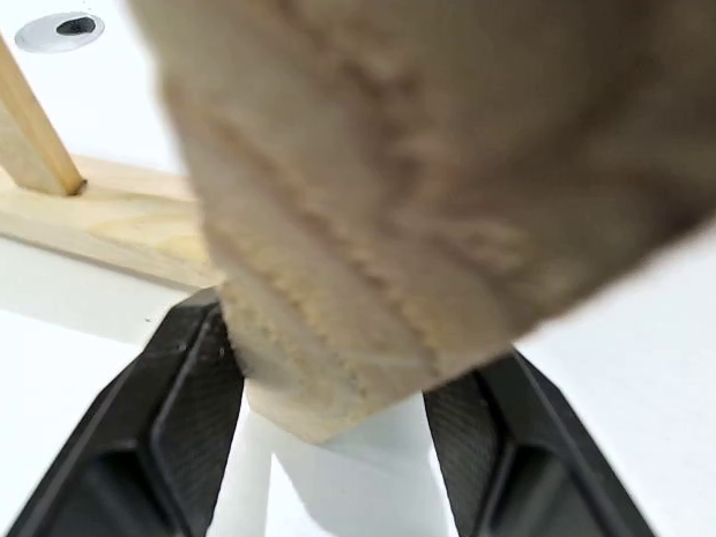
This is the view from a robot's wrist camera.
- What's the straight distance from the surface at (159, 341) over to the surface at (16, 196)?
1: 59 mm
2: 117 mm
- 2
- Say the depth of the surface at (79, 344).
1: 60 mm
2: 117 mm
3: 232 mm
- 2
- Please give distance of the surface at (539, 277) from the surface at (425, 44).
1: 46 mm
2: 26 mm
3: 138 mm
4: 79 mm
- 2
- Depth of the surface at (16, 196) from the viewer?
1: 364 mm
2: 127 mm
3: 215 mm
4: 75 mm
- 2
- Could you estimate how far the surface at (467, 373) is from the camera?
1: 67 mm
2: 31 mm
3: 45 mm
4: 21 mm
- 1
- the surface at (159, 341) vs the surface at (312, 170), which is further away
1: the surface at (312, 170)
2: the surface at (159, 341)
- 2
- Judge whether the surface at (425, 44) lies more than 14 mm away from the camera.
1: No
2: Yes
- 2
